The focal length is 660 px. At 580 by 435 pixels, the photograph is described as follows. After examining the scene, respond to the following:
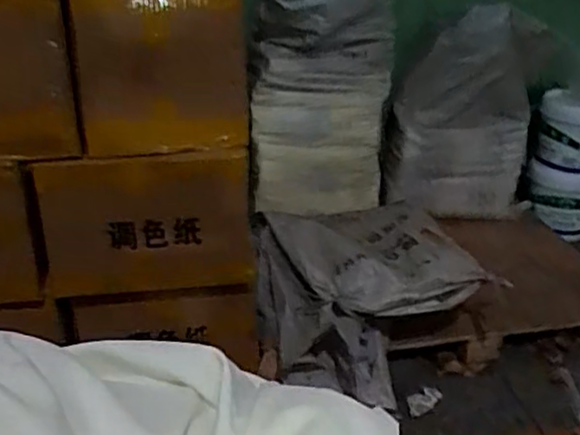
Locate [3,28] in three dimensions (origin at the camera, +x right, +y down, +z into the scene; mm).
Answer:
(-439, -291, 1036)

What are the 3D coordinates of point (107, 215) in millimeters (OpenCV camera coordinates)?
(-325, -4, 1208)

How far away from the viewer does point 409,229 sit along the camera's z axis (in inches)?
62.95

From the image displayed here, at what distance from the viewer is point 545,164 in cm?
208.6

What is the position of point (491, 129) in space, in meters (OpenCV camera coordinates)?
(0.631, -0.275, 2.046)

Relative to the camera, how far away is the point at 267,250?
153.1cm

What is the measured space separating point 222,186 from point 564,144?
4.222 ft

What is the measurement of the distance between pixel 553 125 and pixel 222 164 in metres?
1.244

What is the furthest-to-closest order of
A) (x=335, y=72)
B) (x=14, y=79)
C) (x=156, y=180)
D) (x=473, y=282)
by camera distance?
(x=335, y=72), (x=473, y=282), (x=156, y=180), (x=14, y=79)

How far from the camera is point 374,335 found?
154.5 cm

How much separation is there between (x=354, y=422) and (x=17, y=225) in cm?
98.2

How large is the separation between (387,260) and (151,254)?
0.523m

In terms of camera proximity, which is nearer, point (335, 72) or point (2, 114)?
point (2, 114)

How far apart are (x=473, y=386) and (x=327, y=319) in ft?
1.493

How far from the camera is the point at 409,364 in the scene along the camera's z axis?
164.8cm

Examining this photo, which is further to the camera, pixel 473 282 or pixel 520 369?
pixel 520 369

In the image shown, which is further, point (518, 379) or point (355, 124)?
point (355, 124)

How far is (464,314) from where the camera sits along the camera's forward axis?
1.622 metres

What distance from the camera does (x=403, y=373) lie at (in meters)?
1.634

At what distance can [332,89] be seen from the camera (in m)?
1.925

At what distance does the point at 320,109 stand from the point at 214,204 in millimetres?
798

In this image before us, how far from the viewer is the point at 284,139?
1.973 m

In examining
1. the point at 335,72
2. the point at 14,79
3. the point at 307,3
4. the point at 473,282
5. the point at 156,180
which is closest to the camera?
the point at 14,79
